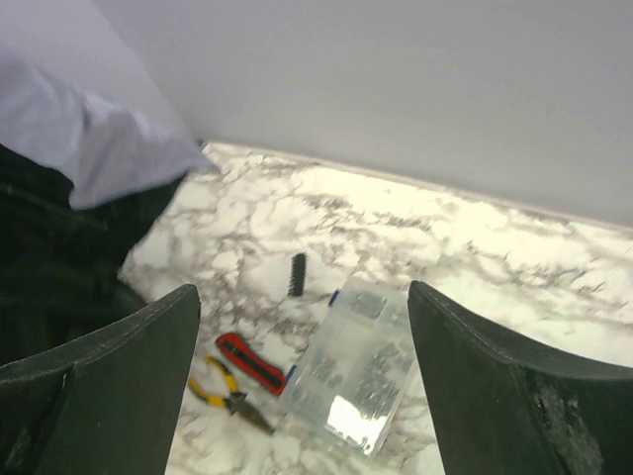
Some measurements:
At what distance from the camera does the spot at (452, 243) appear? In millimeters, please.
Roughly 582 mm.
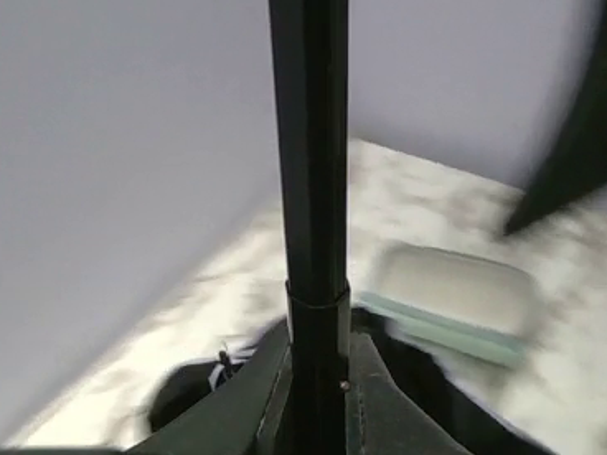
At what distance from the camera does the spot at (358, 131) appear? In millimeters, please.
Roughly 1034 mm.
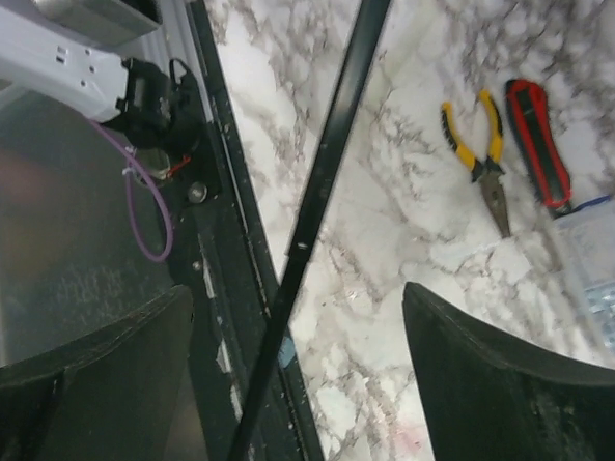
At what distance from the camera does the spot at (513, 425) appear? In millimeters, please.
Roughly 64 mm.
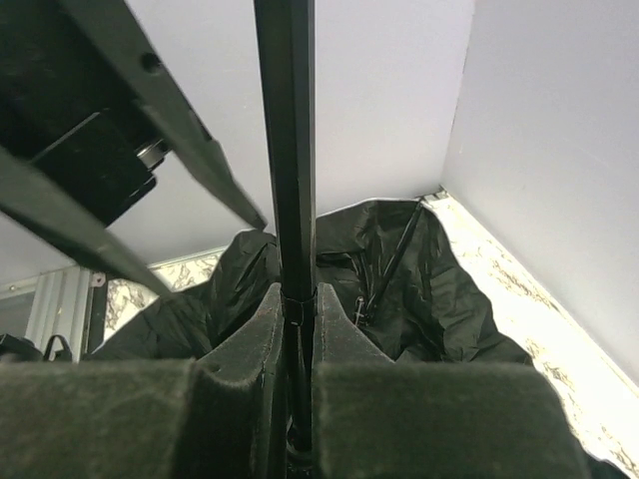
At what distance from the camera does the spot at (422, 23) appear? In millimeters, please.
Roughly 640 mm.
